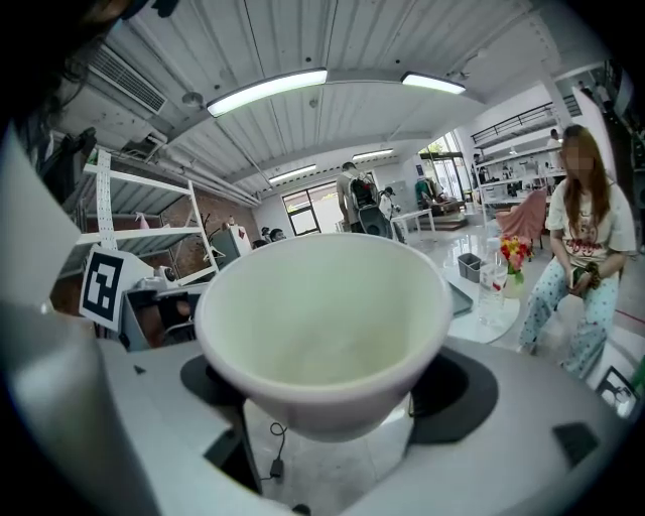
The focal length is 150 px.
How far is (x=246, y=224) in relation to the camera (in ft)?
13.42

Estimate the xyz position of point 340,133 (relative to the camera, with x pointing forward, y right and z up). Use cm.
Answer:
(272.2, 29.2, 263.8)

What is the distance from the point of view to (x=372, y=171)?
176.96 inches

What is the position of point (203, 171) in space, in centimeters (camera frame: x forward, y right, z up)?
(179.7, -190.7, 132.4)

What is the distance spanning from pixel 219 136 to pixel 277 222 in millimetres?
3190

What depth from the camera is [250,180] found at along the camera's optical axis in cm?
359.3

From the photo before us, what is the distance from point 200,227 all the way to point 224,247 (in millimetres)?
841

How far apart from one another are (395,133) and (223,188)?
402.9 cm

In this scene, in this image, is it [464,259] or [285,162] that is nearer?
[464,259]

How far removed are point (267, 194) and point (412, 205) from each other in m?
4.86

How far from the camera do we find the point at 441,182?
466.6cm

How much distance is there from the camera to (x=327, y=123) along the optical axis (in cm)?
226.9

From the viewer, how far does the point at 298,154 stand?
3.00 m

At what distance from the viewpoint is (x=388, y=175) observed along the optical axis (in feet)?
14.87

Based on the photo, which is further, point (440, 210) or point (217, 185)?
point (440, 210)

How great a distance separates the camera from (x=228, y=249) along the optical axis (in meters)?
2.10

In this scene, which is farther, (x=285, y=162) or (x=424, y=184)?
(x=424, y=184)
